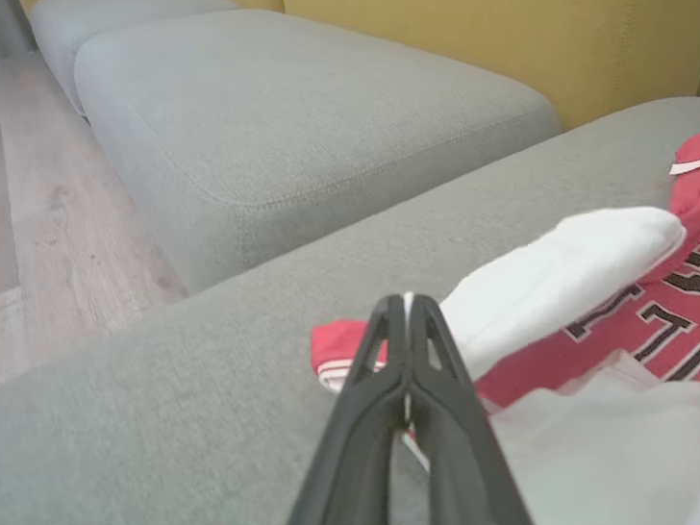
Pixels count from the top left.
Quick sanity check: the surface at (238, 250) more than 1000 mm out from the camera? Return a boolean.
False
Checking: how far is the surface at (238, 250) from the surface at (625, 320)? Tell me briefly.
My estimate is 380 mm.
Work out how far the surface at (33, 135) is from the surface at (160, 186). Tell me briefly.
Straight line: 1386 mm.
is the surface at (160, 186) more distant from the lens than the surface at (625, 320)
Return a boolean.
True
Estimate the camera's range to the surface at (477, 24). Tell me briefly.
Approximately 819 mm.
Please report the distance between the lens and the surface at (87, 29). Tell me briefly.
That's 1331 mm.
